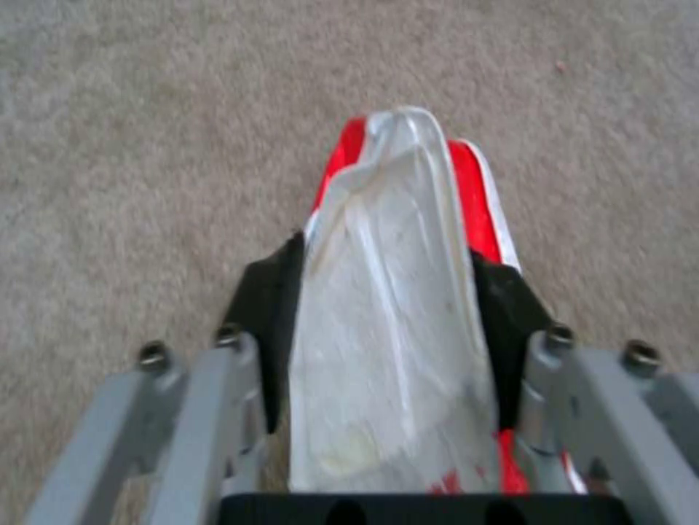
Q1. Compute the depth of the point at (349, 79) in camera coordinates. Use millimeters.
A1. 208

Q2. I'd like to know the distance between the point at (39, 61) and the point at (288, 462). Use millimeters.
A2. 198

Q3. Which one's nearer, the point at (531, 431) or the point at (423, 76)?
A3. point at (531, 431)

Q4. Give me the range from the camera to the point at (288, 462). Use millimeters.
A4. 126

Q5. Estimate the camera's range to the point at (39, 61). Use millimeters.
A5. 180

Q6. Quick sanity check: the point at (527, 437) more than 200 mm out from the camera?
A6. no

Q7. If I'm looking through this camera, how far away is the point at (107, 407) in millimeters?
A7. 67

